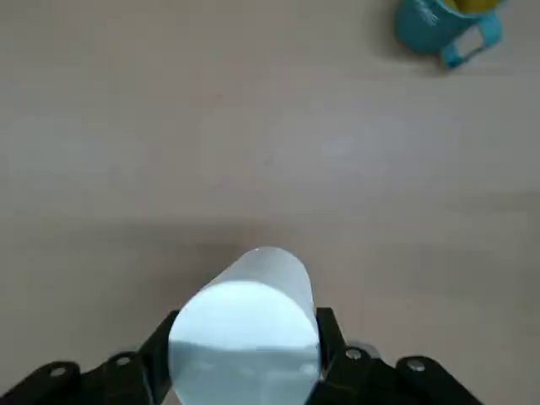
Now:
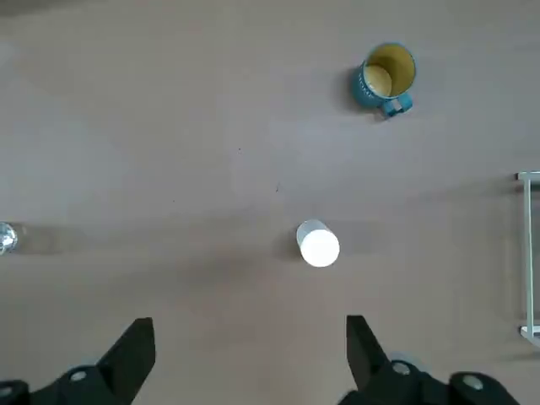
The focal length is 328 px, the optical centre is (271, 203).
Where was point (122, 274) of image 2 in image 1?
[20, 263]
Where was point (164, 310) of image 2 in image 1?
[74, 323]
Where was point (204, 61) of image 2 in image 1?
out of view
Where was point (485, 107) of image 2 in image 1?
out of view
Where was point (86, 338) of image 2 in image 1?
out of view
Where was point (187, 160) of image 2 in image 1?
[134, 104]
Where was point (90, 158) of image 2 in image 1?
out of view
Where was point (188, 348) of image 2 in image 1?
hidden
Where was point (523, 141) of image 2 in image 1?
out of view
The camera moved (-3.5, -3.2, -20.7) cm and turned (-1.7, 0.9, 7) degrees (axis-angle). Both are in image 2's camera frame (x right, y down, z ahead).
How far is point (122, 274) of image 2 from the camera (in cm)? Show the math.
Same point in image 1: (20, 263)
Lens distortion: small
With the camera's turn undone = (20, 263) rotated by (1.7, -0.9, -7) degrees = (22, 284)
Parallax in x = 22 - 122 = -100 px
Pixels from centre = 22 - 271 = -249 px
Depth = (focal length * move right - pixels from centre * move ahead) / parallax = (328 * (-3.5) - (-249) * (-20.7)) / (-100) = (-1148 - 5154.3) / (-100) = -6302.3 / (-100) = 63.0 cm
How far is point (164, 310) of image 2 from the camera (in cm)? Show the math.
Same point in image 1: (74, 323)
Lens distortion: small
With the camera's turn undone = (74, 323) rotated by (1.7, -0.9, -7) degrees = (85, 336)
Parallax in x = 85 - 164 = -79 px
Pixels from centre = 85 - 271 = -186 px
Depth = (focal length * move right - pixels from centre * move ahead) / parallax = (328 * (-3.5) - (-186) * (-20.7)) / (-79) = (-1148 - 3850.2) / (-79) = -4998.2 / (-79) = 63.3 cm
